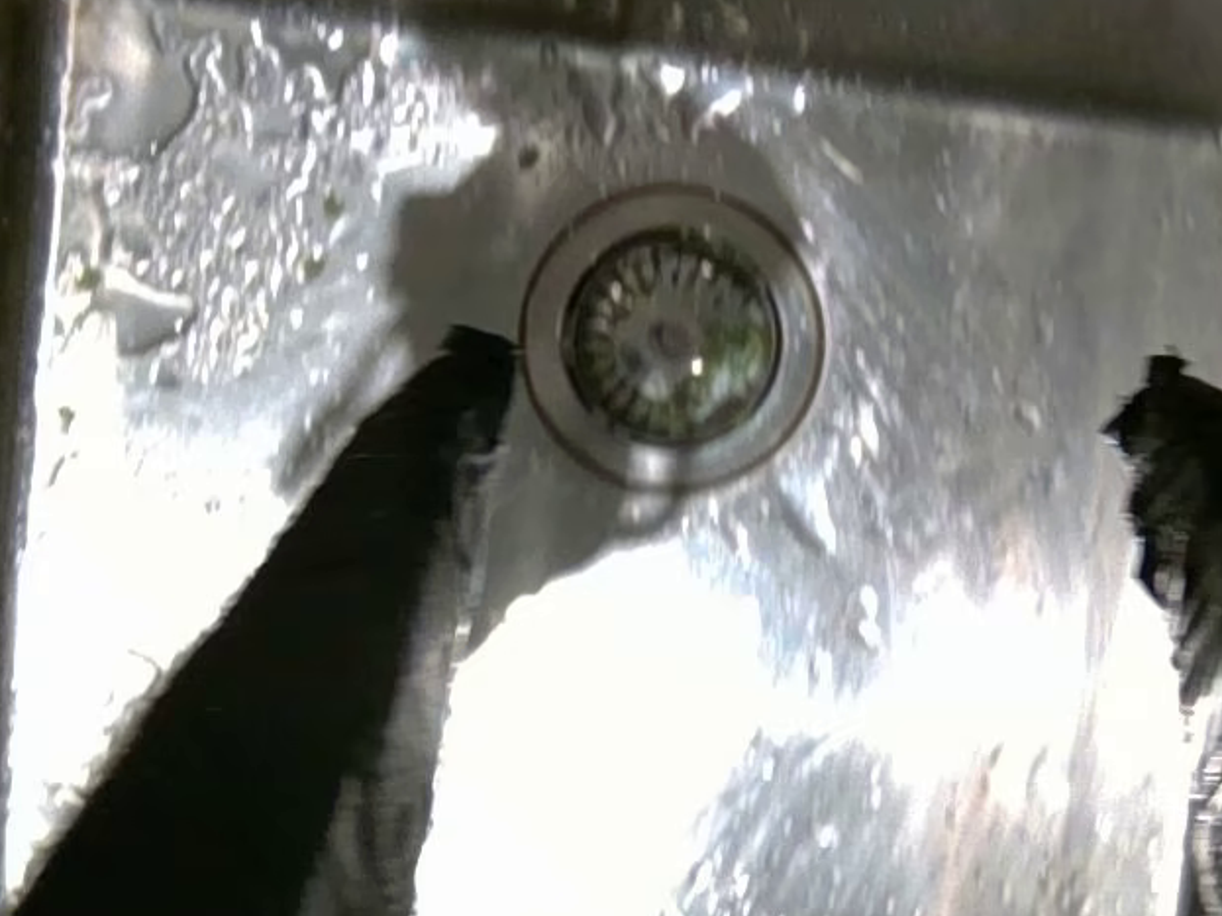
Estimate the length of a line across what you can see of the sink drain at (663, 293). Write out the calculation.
True size ≈ 11.5 cm
Edges: (644, 191), (698, 482)
Apparent size = sqrt((698 - 644)^2 + (482 - 191)^2) = 296 px
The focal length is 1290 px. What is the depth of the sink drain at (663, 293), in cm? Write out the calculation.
Depth = focal length * true size / apparent size = 1290 * 11.5 / 296 = 50.1 cm
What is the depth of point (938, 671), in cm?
52.5
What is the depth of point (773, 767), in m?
0.523
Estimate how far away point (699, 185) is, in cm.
49.8
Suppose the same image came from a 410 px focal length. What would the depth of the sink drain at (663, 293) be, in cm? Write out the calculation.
Depth = focal length * true size / apparent size = 410 * 11.5 / 296 = 15.9 cm
